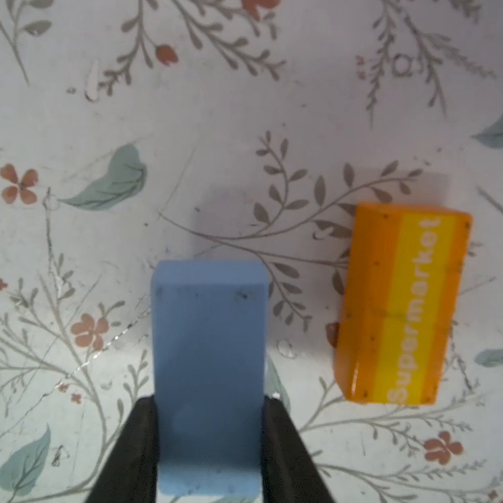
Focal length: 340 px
[request] Measuring sideways from the orange block seen at 408,250, which edge of the frame, right or left, could a ruler reach only in the longest distance?
[reply] left
[request] Which direction word would guide someone correctly about where the blue block seen at 209,294 is relative to the orange block seen at 408,250, left or right?
[reply] left
